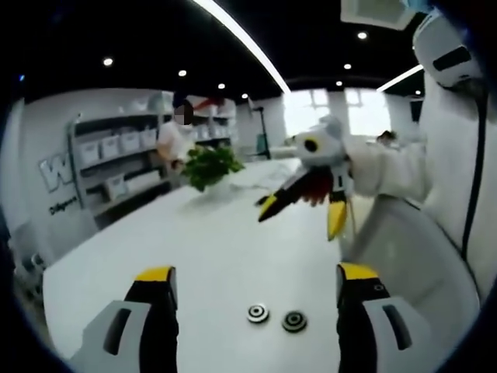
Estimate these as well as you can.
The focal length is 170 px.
Operator: 59 cm wide hole, the plant at <207, 165> pass or not
1: No
2: Yes
Robot: 2: Yes
Operator: Between the plant at <207, 165> and the small metal wheel at <293, 322>, which is at greater depth?
1: the small metal wheel
2: the plant
Robot: 2: the plant
